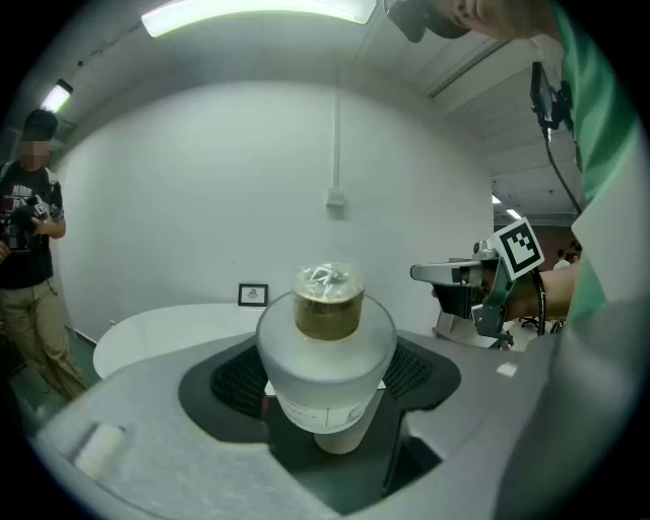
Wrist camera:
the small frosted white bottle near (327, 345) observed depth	0.060 metres.
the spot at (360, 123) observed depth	0.772 metres.
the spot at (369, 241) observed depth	0.841 metres.
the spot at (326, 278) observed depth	0.062 metres.
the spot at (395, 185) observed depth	0.846 metres.
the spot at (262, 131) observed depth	0.680 metres.
